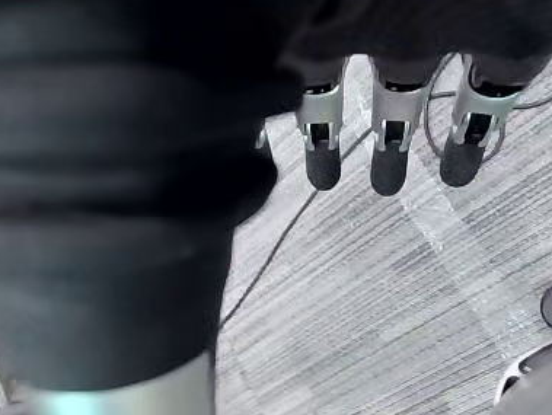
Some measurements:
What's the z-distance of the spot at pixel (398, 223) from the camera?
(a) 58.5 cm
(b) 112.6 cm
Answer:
(a) 58.5 cm
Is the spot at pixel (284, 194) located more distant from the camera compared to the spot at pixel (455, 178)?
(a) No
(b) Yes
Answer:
(b) Yes
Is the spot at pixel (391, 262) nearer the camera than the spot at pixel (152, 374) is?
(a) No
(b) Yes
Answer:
(a) No
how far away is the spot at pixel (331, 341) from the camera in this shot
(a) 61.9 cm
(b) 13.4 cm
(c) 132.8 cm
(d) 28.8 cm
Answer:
(a) 61.9 cm
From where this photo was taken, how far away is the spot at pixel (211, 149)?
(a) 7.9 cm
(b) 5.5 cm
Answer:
(b) 5.5 cm
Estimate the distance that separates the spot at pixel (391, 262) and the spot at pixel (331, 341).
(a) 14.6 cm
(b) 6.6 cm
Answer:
(a) 14.6 cm
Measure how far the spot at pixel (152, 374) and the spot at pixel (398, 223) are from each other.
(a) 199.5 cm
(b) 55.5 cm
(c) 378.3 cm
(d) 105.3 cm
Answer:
(b) 55.5 cm
